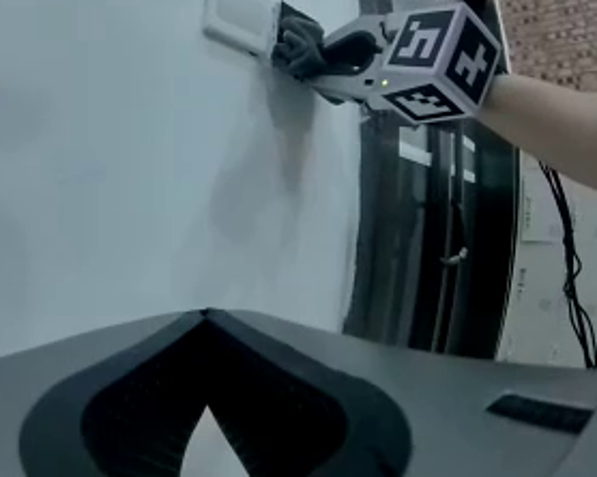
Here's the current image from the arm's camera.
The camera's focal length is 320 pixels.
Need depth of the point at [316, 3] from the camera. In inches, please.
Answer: 16 in
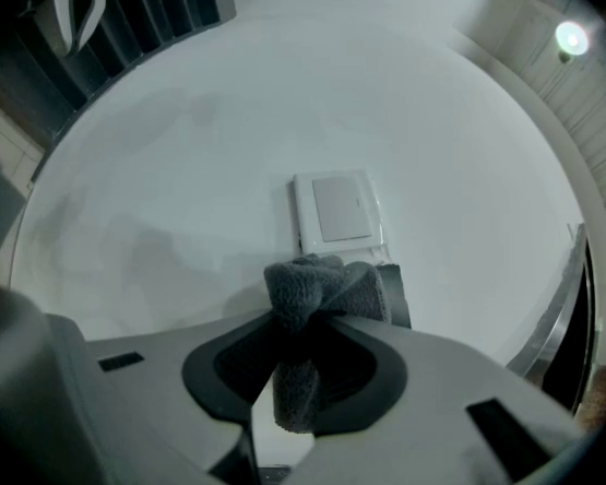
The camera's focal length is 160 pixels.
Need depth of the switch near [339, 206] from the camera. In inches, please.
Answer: 6 in
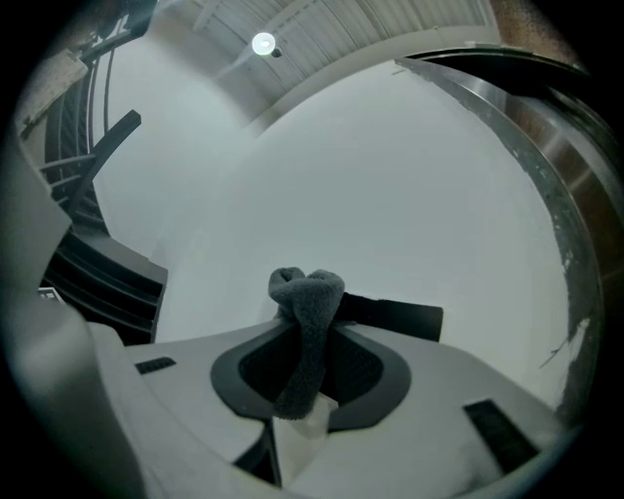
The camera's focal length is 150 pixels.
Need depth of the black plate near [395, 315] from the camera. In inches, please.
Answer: 3 in
